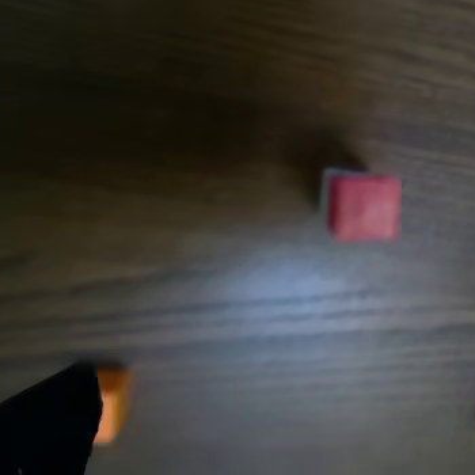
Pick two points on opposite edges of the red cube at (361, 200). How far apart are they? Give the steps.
True span ≈ 2.7 cm
Opposite edges: (361, 173), (361, 239)
Span in the image = 239 - 173 = 66 px
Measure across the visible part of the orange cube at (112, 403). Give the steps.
True span ≈ 3.9 cm
Opposite edges: (110, 441), (115, 362)
Span in the image = sqrt((115 - 110)^2 + (441 - 362)^2) = 79 px
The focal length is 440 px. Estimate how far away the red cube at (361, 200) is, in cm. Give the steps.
Distance from the camera = focal length * true span / span in the image = 440 * 2.7 / 66 = 18.0 cm
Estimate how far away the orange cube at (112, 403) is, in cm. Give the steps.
Distance from the camera = focal length * true span / span in the image = 440 * 3.9 / 79 = 21.7 cm
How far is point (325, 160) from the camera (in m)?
0.23
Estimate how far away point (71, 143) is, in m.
0.21
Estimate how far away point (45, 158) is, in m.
0.21
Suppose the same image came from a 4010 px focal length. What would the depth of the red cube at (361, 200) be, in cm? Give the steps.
Distance from the camera = focal length * true span / span in the image = 4010 * 2.7 / 66 = 164.0 cm
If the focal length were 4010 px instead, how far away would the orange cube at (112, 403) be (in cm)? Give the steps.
Distance from the camera = focal length * true span / span in the image = 4010 * 3.9 / 79 = 198.0 cm
